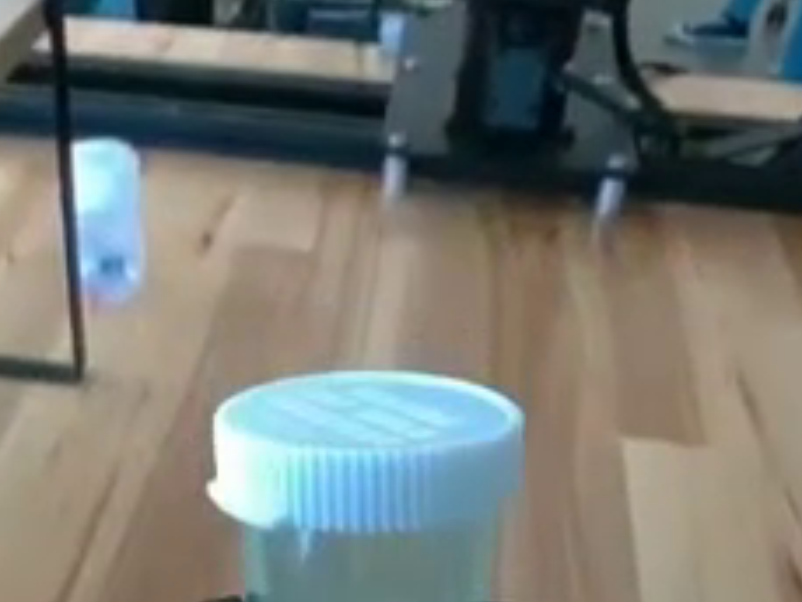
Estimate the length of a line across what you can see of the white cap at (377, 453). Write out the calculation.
Physical size: about 2.6 cm
Edges: (215, 453), (520, 453)
Size in pixels = 520 - 215 = 305 px
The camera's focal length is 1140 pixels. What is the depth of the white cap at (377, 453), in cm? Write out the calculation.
Distance from the camera = focal length * physical size / size in pixels = 1140 * 2.6 / 305 = 9.7 cm
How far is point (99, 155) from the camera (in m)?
0.446
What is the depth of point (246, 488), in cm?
9.7
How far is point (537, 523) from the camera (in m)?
0.380
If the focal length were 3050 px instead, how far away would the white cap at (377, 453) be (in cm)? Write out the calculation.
Distance from the camera = focal length * physical size / size in pixels = 3050 * 2.6 / 305 = 26.0 cm
